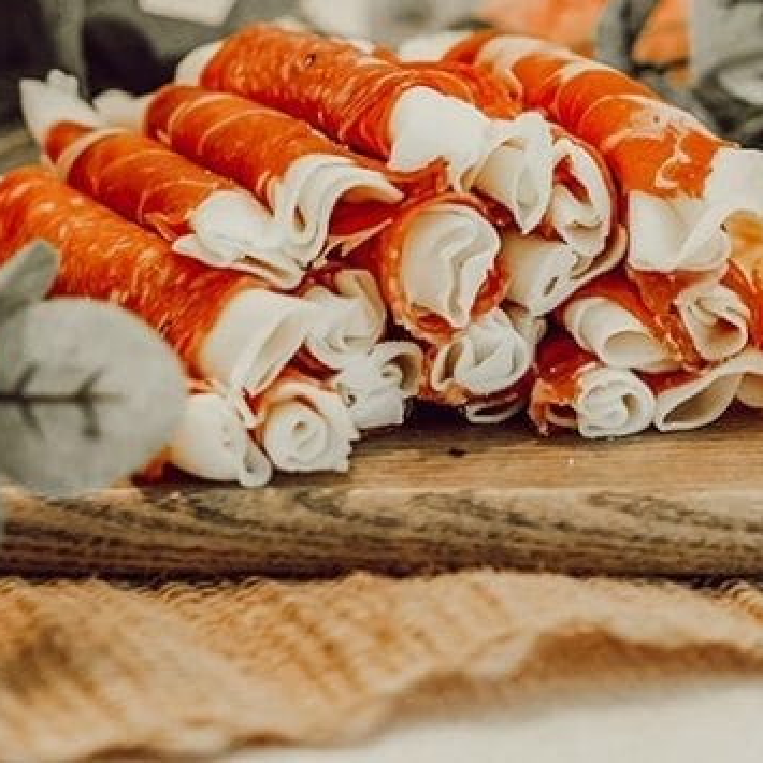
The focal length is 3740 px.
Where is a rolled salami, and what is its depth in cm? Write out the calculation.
Pixel: (387, 108)
Opposite edges: (203, 46), (546, 164)
Size in the image = √((546 - 203)² + (164 - 46)²) = 363 px
Physical size ≈ 7.3 cm
Distance = focal length × physical size / size in the image = 3740 × 7.3 / 363 = 75.2 cm
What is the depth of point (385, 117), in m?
0.743
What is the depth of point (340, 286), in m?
0.747
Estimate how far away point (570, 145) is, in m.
0.744
